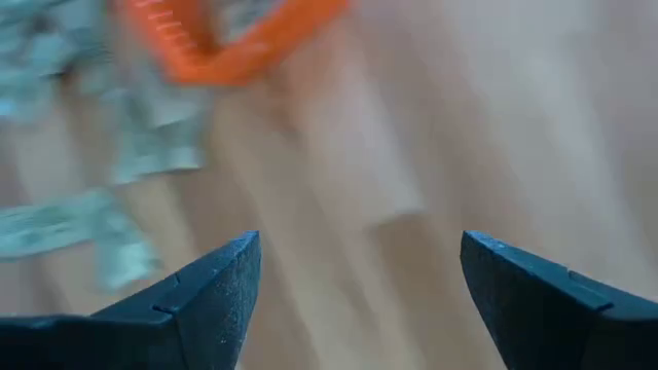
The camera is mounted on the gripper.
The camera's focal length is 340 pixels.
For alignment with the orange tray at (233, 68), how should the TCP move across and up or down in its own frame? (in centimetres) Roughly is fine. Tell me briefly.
Shift 6 centimetres to the left and 5 centimetres up.
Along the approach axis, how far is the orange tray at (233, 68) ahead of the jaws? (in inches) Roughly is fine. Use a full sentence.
Projected onto the approach axis, the distance from the fingertips to the orange tray at (233, 68) comes to 4 inches.
